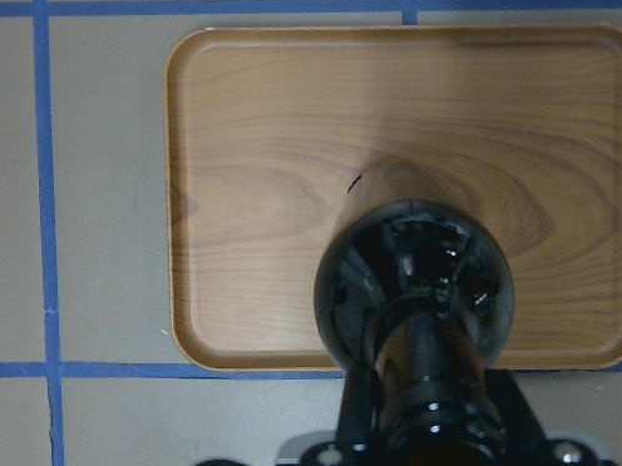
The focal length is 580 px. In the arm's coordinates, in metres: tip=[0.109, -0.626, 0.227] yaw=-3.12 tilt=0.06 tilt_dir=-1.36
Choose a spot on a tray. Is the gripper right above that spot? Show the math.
Tray: at (528, 114)
Spot straight below the gripper: (406, 268)
Gap right in the image ≈ 0.080 m
Gap up in the image ≈ 0.101 m
Image right, in the arm's axes = (cos(yaw), sin(yaw)) = (cos(-3.12), sin(-3.12)) = (-1.000, -0.022)
Image up, in the arm's axes = (-sin(yaw), cos(yaw)) = (0.022, -1.000)
Move = gap right * image right + gap up * image up = 0.080 * (-1.000, -0.022) + 0.101 * (0.022, -1.000) = (-0.078, -0.103) m
Target = tip + move = (0.109, -0.626) + (-0.078, -0.103) = (0.031, -0.729) m
Length of the move = sqrt((-0.078)^2 + (-0.103)^2) = 0.129 m
Lined up (within 0.02 m)? 0.129 >= 0.02, so no
